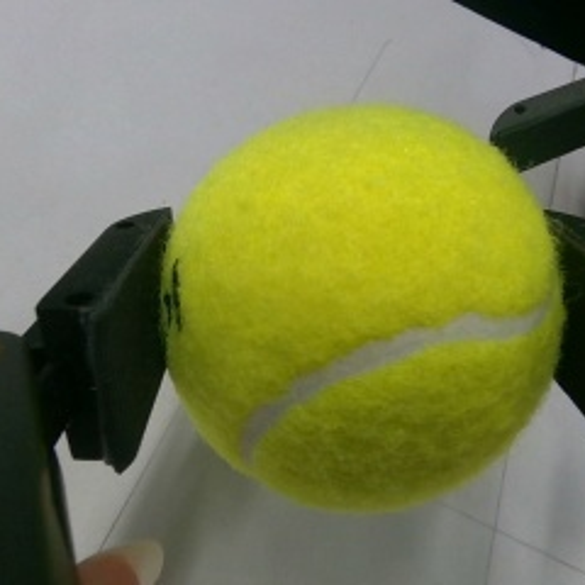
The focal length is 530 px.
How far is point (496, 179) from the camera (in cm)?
6.7
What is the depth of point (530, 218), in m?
0.069
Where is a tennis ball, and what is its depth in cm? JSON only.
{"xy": [364, 310], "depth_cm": 5.7}
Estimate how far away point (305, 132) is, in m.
0.068
